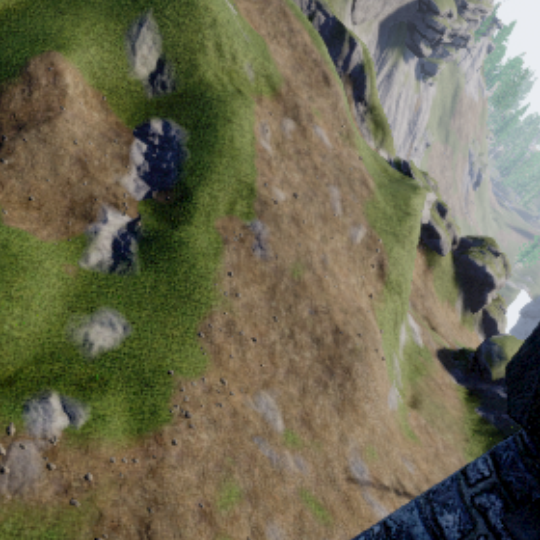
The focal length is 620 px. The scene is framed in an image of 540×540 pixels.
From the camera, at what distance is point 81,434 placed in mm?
20412

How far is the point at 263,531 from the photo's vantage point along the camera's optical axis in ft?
71.1

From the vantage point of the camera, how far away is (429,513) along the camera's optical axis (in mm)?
7112

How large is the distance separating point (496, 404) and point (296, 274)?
18362mm

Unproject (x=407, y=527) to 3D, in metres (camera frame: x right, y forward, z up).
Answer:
(1.59, 7.26, -3.04)

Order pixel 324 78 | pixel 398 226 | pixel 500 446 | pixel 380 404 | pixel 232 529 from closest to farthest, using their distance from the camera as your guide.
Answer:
pixel 500 446 → pixel 232 529 → pixel 380 404 → pixel 398 226 → pixel 324 78

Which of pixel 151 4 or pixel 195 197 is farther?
pixel 151 4

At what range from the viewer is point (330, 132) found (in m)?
43.7

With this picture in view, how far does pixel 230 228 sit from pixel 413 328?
20.1 meters

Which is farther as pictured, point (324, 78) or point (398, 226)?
point (324, 78)

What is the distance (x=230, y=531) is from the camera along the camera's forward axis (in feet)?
68.1

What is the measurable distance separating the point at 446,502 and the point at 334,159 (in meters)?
35.9

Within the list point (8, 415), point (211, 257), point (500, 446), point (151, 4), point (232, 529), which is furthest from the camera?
point (151, 4)

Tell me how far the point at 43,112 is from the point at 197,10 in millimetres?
12172

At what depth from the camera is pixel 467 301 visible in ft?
209

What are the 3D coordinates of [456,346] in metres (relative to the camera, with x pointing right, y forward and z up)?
(14.37, 52.18, -6.43)

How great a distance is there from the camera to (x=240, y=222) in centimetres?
3297

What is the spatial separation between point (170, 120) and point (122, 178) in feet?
17.4

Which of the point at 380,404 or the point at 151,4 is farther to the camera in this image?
the point at 151,4

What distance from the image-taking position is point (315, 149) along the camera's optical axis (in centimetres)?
4111

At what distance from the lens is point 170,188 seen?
106 ft

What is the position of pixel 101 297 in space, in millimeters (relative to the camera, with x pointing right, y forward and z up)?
(-7410, 26307, -1236)

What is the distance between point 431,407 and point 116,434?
75.0 feet
